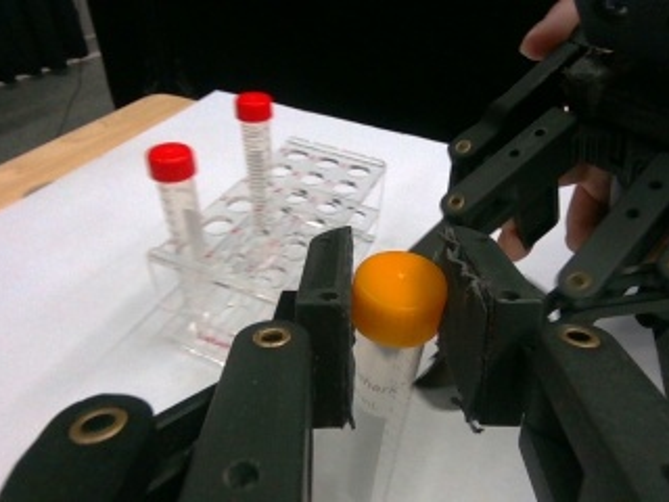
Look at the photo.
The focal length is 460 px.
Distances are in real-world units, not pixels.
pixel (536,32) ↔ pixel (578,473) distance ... 15.1 cm
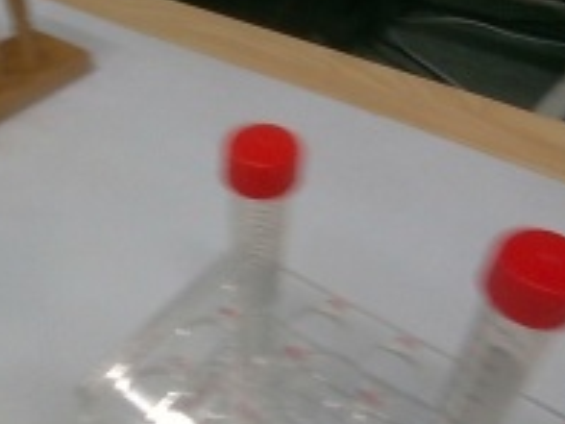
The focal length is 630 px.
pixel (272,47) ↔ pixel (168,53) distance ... 9.3 cm
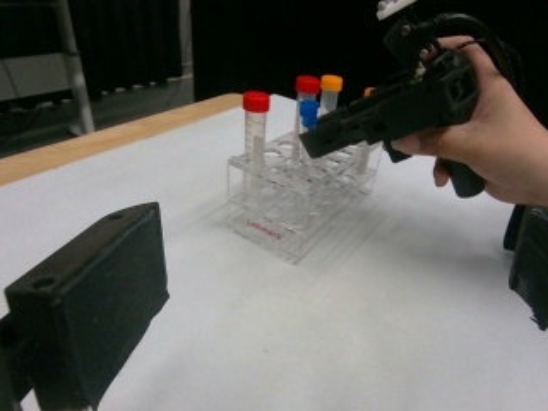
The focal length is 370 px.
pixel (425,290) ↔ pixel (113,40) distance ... 238.0 cm
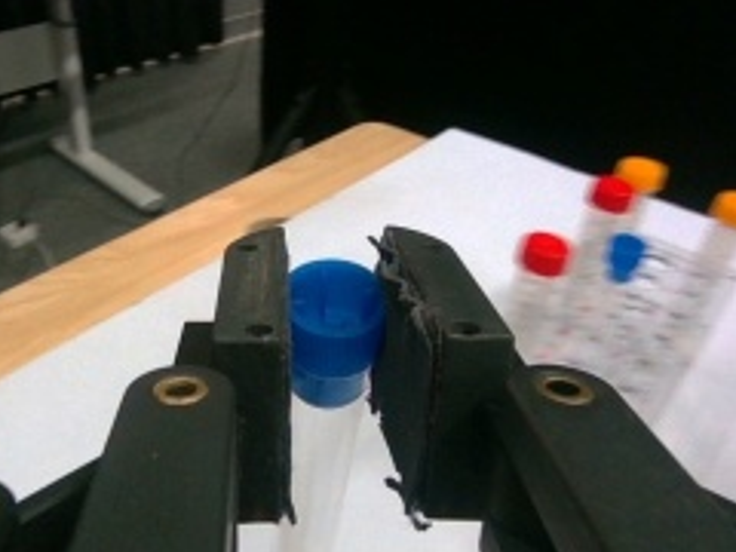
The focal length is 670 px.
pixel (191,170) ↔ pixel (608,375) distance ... 166.9 cm
